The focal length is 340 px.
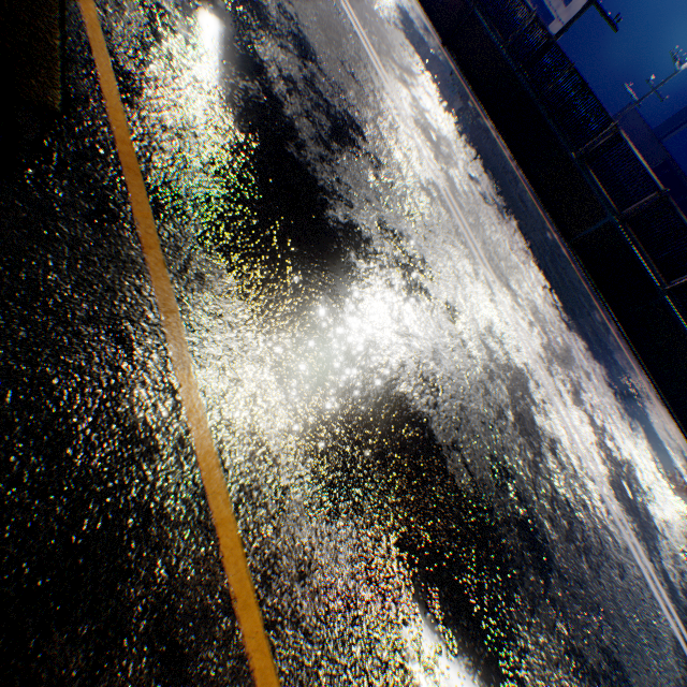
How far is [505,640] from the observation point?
10.4 ft

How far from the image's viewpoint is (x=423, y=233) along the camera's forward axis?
568cm

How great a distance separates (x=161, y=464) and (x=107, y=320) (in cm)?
104

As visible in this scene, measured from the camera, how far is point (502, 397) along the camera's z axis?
4953mm

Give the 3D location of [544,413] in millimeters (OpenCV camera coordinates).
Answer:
(3223, 1126, 5500)

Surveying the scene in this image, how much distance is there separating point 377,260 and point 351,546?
330cm

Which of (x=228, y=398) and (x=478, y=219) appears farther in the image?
(x=478, y=219)

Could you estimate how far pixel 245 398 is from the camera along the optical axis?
8.80 ft

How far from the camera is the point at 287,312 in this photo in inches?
129

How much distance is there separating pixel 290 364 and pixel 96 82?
3.11 metres

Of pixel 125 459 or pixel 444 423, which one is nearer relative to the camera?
pixel 125 459

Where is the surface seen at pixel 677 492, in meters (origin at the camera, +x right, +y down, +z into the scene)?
(7.43, 3.30, 7.63)

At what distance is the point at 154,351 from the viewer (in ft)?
7.99

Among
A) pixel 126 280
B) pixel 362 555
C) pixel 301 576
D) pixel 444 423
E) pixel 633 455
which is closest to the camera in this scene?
pixel 301 576

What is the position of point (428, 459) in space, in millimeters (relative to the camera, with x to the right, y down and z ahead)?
(886, 1209, 3564)

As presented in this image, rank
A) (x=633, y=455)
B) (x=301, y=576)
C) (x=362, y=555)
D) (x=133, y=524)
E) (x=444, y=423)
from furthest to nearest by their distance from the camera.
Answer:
1. (x=633, y=455)
2. (x=444, y=423)
3. (x=362, y=555)
4. (x=301, y=576)
5. (x=133, y=524)

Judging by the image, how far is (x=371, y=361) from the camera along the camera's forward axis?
3.69 metres

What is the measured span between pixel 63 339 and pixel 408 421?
117 inches

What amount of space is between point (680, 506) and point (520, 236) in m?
6.91

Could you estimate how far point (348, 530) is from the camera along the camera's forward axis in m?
2.72

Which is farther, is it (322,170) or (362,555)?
(322,170)

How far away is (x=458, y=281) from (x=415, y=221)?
1225 mm

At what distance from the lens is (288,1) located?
6445 millimetres
